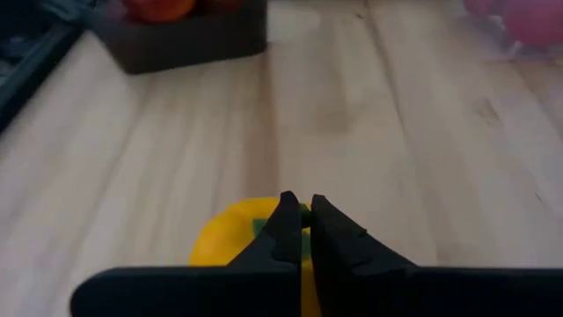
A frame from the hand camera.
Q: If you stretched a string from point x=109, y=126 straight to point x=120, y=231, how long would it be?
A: It's about 119 mm.
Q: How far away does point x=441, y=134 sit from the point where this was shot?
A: The camera is 253 mm from point x=441, y=134.
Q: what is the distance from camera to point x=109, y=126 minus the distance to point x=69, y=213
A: Depth difference is 55 mm.
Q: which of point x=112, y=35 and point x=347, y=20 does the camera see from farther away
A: Point x=347, y=20.
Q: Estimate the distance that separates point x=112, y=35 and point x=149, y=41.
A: Somewhere around 35 mm.
